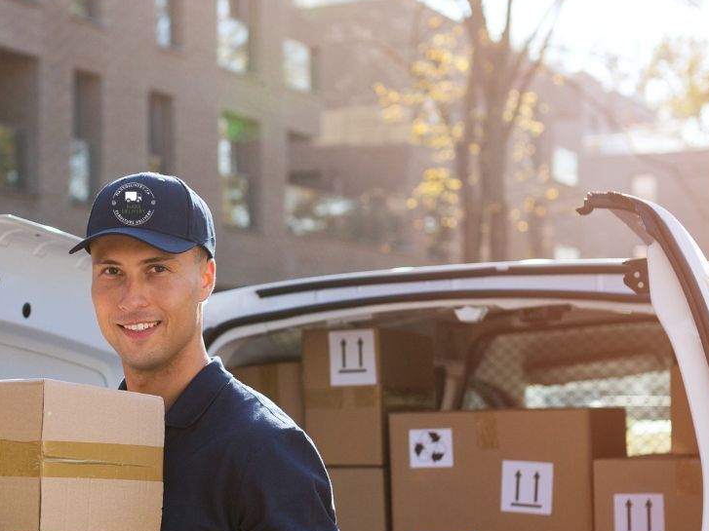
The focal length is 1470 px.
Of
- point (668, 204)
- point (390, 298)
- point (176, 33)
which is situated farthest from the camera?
point (668, 204)

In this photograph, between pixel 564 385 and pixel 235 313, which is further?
pixel 564 385

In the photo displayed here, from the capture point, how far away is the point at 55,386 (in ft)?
7.43

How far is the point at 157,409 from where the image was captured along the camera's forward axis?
2.41 m

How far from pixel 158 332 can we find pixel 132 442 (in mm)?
235

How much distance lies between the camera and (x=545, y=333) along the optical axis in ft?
19.3

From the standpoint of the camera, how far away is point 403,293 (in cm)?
432

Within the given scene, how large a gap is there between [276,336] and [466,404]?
4.00ft

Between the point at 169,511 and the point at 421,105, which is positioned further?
the point at 421,105

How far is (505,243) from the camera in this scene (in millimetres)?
15782

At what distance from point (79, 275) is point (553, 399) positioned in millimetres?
2358

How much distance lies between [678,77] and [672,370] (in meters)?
18.7

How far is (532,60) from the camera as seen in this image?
51.8ft

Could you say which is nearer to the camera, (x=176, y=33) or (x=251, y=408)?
(x=251, y=408)

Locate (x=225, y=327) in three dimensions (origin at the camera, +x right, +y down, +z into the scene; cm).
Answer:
(-39, 19, 452)

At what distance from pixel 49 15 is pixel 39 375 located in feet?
66.4

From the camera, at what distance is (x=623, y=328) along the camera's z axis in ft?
18.4

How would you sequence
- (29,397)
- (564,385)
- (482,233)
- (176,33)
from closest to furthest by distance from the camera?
(29,397)
(564,385)
(482,233)
(176,33)

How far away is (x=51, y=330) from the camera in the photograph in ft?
13.0

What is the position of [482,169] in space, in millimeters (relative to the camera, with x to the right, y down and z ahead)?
(1247, -960, 15063)

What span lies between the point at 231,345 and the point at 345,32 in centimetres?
3363

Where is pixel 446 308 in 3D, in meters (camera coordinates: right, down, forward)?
(0.27, 0.13, 4.52)

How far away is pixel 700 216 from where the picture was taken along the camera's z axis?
152 feet
